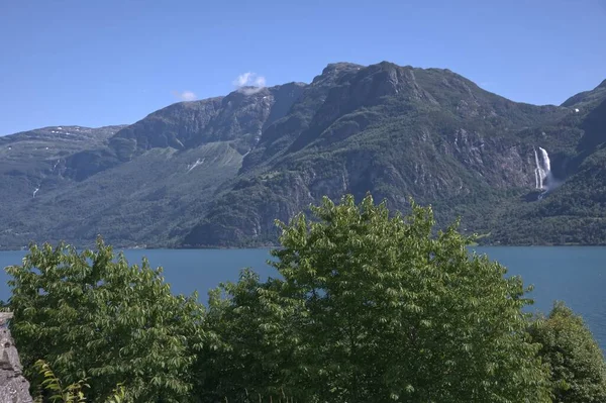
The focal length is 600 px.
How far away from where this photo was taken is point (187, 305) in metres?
23.2

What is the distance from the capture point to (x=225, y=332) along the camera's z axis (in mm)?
23422

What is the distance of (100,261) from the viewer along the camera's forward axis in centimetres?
2194

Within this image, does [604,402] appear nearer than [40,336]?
No

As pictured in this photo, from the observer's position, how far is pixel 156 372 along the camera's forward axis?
794 inches

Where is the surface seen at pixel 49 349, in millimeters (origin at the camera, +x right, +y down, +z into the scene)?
(-8677, 5092, 20688)

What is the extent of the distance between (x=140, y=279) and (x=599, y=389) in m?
19.8

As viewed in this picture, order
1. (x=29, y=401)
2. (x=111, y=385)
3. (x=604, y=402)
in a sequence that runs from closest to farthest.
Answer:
(x=29, y=401) → (x=111, y=385) → (x=604, y=402)

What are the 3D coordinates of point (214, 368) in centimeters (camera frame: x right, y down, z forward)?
(-331, 623, 2256)

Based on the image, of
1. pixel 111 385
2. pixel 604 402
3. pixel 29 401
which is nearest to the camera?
pixel 29 401

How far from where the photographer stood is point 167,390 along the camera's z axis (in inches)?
800

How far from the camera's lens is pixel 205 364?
22547 mm

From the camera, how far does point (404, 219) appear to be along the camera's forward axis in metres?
26.0

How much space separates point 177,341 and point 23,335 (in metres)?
5.28

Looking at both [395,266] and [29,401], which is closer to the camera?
[29,401]

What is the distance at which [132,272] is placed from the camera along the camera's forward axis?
22.3 metres

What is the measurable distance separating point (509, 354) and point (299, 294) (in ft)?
25.1

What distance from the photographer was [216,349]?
74.2 feet

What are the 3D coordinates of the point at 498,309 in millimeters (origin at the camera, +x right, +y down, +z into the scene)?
(6768, 3743, 20891)

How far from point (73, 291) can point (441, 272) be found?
12760 mm

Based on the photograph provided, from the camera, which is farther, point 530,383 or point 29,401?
point 530,383

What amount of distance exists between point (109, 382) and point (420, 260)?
11288 millimetres

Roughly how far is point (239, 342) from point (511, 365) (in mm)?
9644
